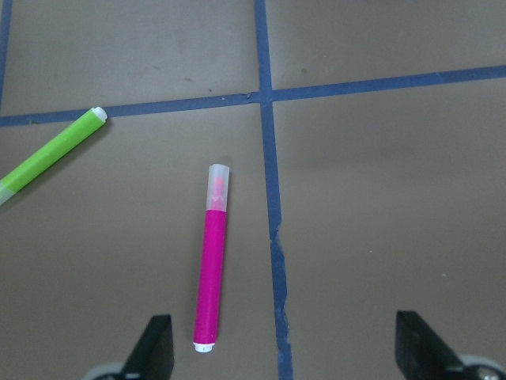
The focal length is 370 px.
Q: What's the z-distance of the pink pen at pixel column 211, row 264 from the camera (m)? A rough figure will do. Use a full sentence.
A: The pink pen at pixel column 211, row 264 is at a depth of 0.26 metres.
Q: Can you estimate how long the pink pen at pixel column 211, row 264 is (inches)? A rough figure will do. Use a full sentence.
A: Lengthwise, the pink pen at pixel column 211, row 264 comes in at around 5 inches.
